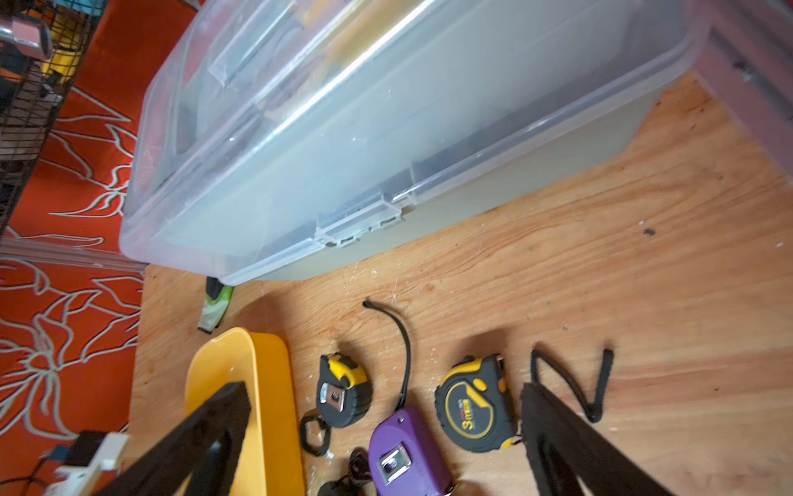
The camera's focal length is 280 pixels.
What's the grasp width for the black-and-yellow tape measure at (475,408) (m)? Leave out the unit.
0.062
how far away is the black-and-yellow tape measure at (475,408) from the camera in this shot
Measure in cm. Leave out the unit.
22.4
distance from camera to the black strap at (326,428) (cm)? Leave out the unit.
33.5
